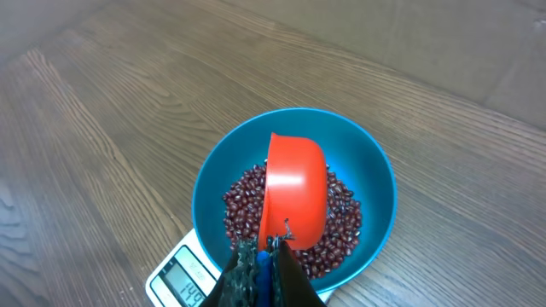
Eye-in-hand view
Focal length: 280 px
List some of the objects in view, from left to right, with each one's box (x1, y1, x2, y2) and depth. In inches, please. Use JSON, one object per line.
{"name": "white digital kitchen scale", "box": [145, 229, 334, 307], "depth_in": 11.2}
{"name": "blue bowl", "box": [192, 108, 397, 293], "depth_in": 10.4}

